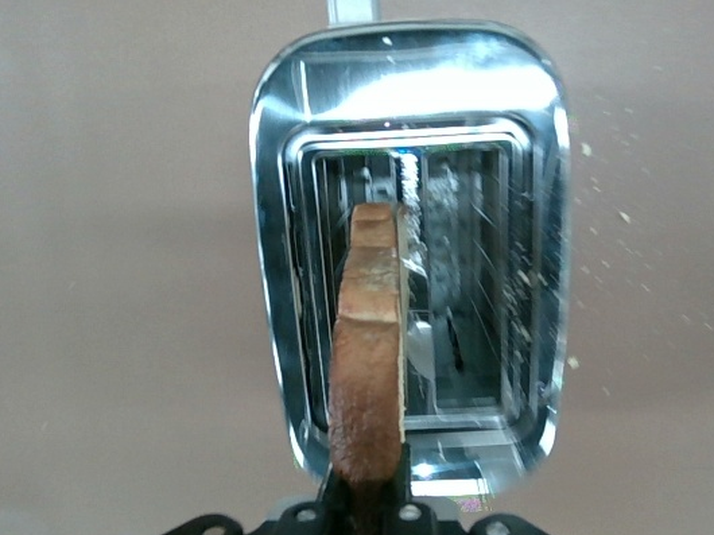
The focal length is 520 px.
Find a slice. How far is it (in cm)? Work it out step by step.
Location: (369, 352)
Edge pixels: (332, 348), (403, 348)
Size in the image = 403 − 332 = 71 px
Physical size ≈ 2.0 cm
Distance = focal length × physical size / size in the image = 520 × 2.0 / 71 = 14.6 cm
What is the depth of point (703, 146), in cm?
41.1
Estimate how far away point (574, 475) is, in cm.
49.5
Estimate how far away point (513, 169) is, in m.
0.241
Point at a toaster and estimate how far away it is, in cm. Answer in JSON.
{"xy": [275, 216], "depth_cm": 24.6}
